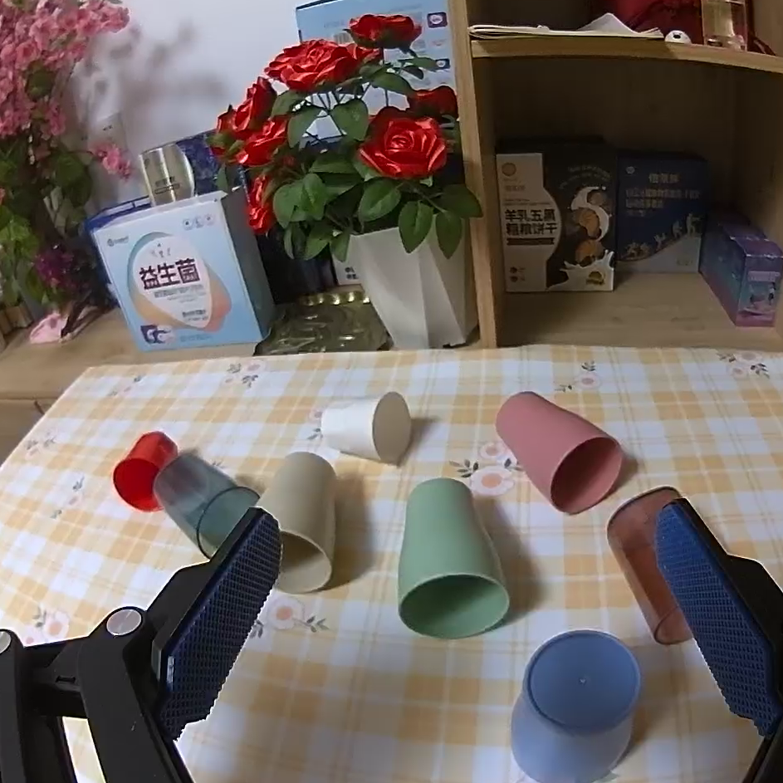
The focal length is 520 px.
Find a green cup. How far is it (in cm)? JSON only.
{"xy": [452, 564], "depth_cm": 29.7}
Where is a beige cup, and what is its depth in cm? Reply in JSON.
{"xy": [304, 530], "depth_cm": 33.5}
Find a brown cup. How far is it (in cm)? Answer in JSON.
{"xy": [643, 560], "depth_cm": 30.5}
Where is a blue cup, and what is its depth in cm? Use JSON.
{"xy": [576, 709], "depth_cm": 18.6}
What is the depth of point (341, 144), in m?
0.48
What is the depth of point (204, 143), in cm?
68.5
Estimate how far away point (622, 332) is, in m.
0.68
